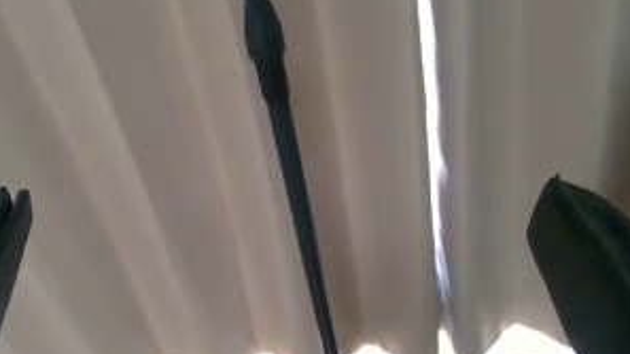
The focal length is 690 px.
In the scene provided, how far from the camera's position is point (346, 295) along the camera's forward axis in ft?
3.787

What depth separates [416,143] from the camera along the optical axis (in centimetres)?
90.6

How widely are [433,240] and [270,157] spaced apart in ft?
0.934

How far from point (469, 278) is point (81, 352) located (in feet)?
2.193

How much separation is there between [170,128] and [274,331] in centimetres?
45.3

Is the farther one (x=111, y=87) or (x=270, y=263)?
(x=270, y=263)

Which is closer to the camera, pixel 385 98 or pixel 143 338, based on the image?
pixel 385 98

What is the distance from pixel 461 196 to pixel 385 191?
0.331ft

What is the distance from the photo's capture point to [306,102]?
0.899m

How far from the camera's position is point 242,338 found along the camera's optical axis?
1.194m

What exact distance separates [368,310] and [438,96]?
1.496 feet

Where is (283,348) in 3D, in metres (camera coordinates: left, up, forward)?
(0.058, -0.299, 1.198)

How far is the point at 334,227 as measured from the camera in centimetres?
105.4

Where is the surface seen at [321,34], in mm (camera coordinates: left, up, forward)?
(-4, 169, 854)

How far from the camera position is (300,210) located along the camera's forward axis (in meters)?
0.734

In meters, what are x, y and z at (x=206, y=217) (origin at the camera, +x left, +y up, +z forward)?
(0.158, -0.057, 0.990)

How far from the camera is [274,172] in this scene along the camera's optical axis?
0.916 metres

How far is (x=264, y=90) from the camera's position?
2.091 feet

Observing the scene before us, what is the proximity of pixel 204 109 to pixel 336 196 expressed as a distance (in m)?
0.252

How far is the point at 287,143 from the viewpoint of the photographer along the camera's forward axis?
679 millimetres
